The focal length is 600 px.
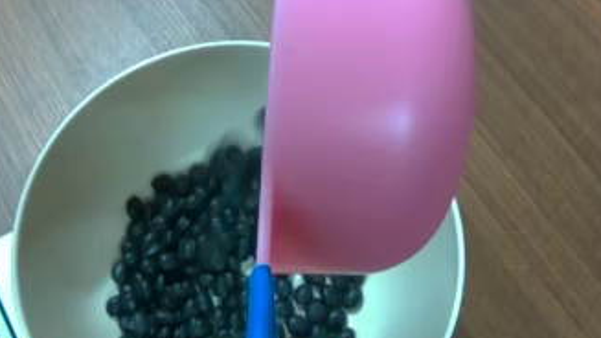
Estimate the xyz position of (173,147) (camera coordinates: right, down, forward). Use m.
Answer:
(-0.062, -0.010, 0.285)

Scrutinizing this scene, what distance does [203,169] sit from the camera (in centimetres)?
28.9

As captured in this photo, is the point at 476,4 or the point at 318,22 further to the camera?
the point at 476,4

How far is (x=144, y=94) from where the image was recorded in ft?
0.834

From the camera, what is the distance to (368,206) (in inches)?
4.28

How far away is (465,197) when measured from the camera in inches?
13.62

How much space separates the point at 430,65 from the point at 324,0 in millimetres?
21

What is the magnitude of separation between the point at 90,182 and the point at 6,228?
9.8 cm

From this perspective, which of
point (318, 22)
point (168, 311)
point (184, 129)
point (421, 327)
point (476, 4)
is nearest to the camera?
point (318, 22)

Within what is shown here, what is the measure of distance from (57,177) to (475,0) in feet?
0.966

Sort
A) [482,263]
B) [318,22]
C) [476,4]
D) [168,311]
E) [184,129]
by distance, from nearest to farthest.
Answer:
[318,22] → [168,311] → [184,129] → [482,263] → [476,4]

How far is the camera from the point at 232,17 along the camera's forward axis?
0.382 meters

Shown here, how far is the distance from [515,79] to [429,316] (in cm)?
20.5

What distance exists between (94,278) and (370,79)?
19.9 cm

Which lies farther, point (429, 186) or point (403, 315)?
point (403, 315)

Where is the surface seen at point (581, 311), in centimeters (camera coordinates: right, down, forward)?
(14.8, 7.5, 32.6)

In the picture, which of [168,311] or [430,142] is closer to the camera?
[430,142]

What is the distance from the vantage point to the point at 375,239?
0.113 m

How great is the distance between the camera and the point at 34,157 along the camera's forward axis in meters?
0.334

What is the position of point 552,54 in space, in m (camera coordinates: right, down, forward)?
(0.160, -0.074, 0.389)

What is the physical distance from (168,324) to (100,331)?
0.095ft

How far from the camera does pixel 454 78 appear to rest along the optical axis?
0.347ft

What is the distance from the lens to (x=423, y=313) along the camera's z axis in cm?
23.5
